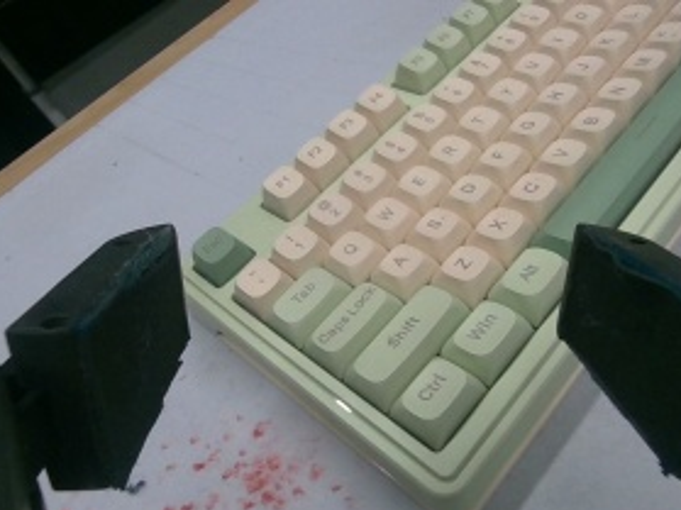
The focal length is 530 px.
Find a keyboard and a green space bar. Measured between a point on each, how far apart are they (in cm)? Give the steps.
Keyboard: pixel (565, 115), depth ≈ 19.7 cm
Green space bar: pixel (604, 198), depth ≈ 16.7 cm
Offset across the image ≈ 3.6 cm
Depth offset = 19.7 - 16.7 = 3.0 cm
Straight-line distance = sqrt(offset across the image^2 + depth offset^2) = sqrt(3.6^2 + 3.0^2) = 4.7 cm
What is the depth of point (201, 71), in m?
0.397
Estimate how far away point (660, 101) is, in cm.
18.5
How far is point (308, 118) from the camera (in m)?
0.308
